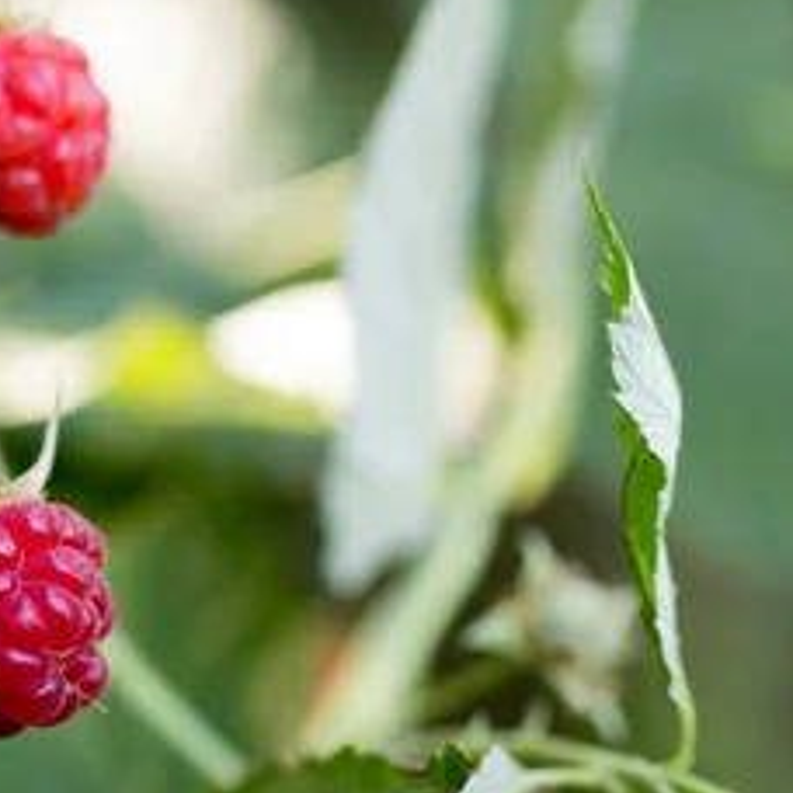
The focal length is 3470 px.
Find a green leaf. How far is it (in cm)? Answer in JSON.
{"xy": [648, 467], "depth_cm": 21.7}
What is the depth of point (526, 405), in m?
0.320
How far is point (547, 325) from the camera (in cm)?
33.0
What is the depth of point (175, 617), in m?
0.318
